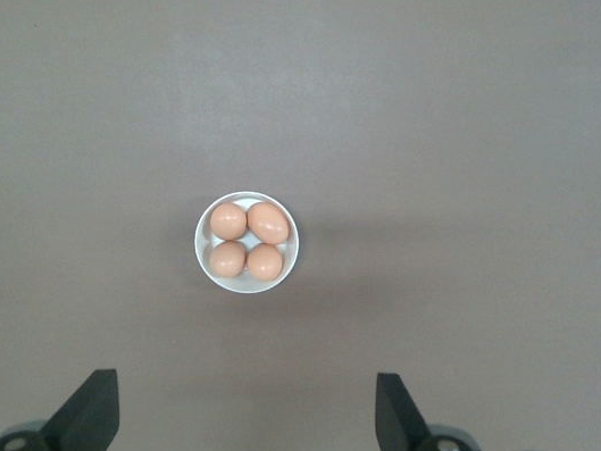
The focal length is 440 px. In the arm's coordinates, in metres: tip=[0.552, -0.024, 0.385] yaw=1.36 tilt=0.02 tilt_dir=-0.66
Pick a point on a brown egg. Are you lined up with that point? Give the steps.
Brown egg: pixel (266, 258)
Spot straight below the gripper: (270, 235)
Error right in the image ≈ -0.006 m
Error up in the image ≈ -0.027 m
Image right, in the arm's axes = (cos(yaw), sin(yaw)) = (cos(1.36), sin(1.36)) = (0.209, 0.978)
Image up, in the arm's axes = (-sin(yaw), cos(yaw)) = (-0.978, 0.209)
Move = error right * image right + error up * image up = -0.006 * (0.209, 0.978) + (-0.027) * (-0.978, 0.209) = (0.025, -0.012) m
New position = tip + move = (0.552, -0.024) + (0.025, -0.012) = (0.577, -0.036) m
Length of the move = sqrt(0.025^2 + (-0.012)^2) = 0.028 m
Lined up (within 0.02 m)? 0.028 >= 0.02, so no
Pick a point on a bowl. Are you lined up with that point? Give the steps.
Bowl: pixel (207, 241)
Spot straight below the gripper: (270, 235)
Error right in the image ≈ -0.076 m
Error up in the image ≈ -0.009 m
Image right, in the arm's axes = (cos(yaw), sin(yaw)) = (cos(1.36), sin(1.36)) = (0.209, 0.978)
Image up, in the arm's axes = (-sin(yaw), cos(yaw)) = (-0.978, 0.209)
Move = error right * image right + error up * image up = -0.076 * (0.209, 0.978) + (-0.009) * (-0.978, 0.209) = (-0.007, -0.076) m
New position = tip + move = (0.552, -0.024) + (-0.007, -0.076) = (0.545, -0.100) m
Length of the move = sqrt((-0.007)^2 + (-0.076)^2) = 0.076 m
Lined up (within 0.02 m)? 0.076 >= 0.02, so no
